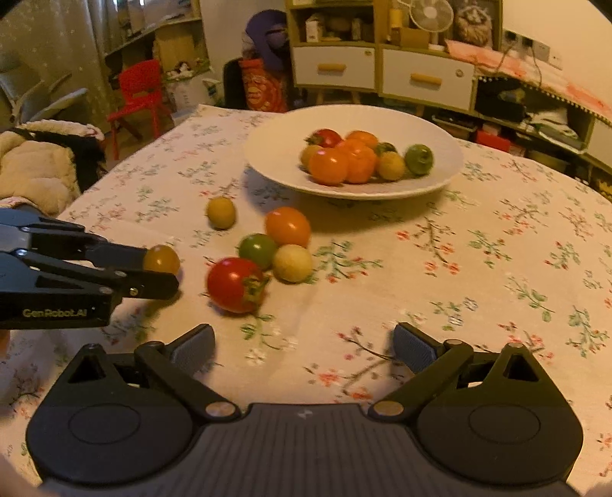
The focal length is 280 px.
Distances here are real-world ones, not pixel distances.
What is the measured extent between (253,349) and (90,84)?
2449 millimetres

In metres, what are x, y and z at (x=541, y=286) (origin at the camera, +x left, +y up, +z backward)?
(-0.180, -0.020, -0.159)

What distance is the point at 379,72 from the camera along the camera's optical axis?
92.5cm

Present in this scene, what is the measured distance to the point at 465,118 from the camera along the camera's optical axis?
2.989 ft

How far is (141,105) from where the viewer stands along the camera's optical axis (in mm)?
1191

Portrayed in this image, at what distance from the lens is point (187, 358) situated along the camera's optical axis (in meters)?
0.10

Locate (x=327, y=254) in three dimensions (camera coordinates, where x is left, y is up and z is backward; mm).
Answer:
(-17, 4, -204)

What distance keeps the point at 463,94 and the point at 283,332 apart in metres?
1.12

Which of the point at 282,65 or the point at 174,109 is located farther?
the point at 174,109

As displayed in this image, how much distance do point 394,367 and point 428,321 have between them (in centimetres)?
3.8

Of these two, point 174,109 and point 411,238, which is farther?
point 174,109

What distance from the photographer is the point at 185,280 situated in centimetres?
20.2

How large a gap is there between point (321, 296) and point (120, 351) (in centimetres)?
14.6

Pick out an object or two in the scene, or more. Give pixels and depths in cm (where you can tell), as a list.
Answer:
- padded chair (34, 168)
- red tomato (235, 285): 16.1 cm
- red chair (139, 91): 127.3 cm

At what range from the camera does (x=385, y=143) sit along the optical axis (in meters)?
0.25

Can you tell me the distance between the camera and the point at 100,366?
0.06 metres

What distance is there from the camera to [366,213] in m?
0.23

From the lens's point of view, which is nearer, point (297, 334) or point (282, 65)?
point (297, 334)
